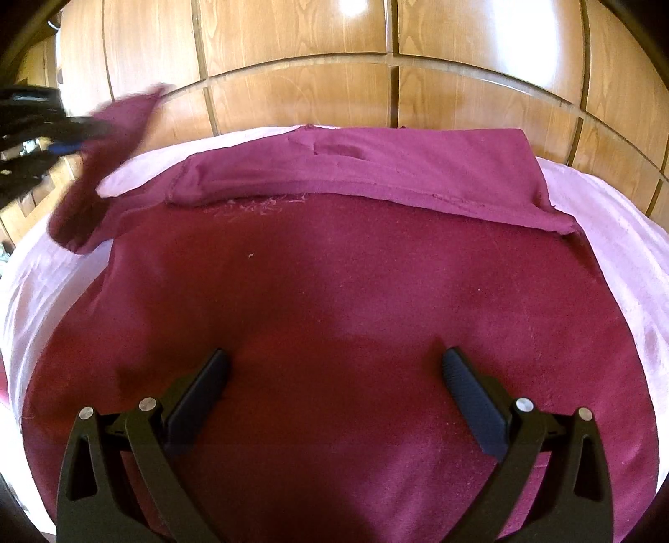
Q: does the dark magenta garment located at 335,293 exceed 0.24 metres in distance from the camera
Don't guess: give "missing" if it isn't shown.
A: no
